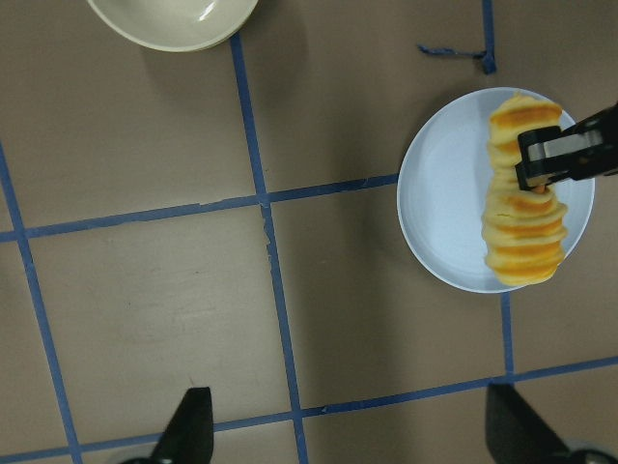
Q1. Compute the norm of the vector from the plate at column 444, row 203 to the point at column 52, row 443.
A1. About 487 mm.

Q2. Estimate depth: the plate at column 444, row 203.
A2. About 458 mm.

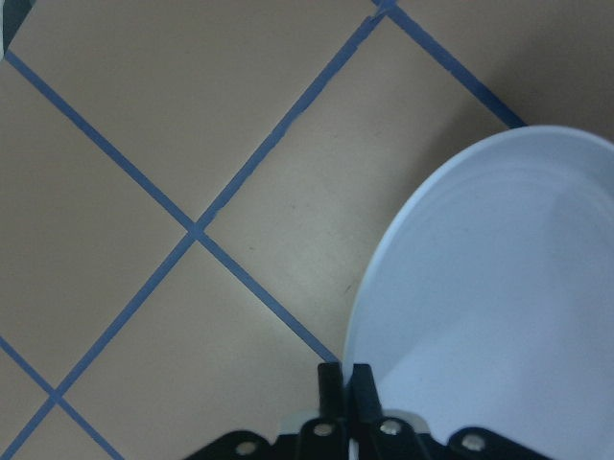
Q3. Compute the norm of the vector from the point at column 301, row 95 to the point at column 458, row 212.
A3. About 189 mm.

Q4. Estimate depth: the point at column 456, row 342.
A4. About 226 mm.

